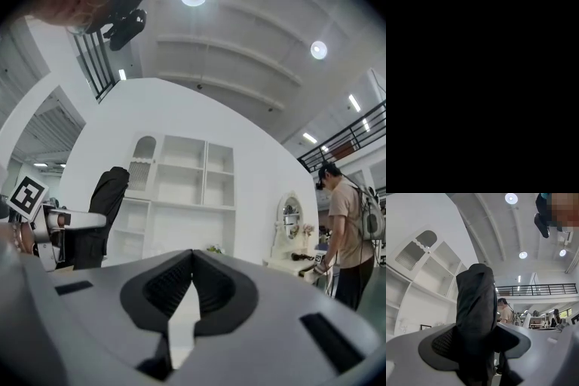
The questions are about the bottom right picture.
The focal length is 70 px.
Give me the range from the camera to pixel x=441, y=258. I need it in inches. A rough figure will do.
Roughly 34 inches from the viewpoint.
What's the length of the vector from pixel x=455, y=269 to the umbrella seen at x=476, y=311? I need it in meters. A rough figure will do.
approx 0.95 meters
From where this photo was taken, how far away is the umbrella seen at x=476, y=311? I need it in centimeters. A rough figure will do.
It's 9 centimeters away.
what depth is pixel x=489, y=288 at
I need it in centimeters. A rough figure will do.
Close to 10 centimeters.
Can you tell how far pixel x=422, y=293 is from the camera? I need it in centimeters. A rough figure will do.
It's 61 centimeters away.
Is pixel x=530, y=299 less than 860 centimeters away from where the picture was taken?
yes
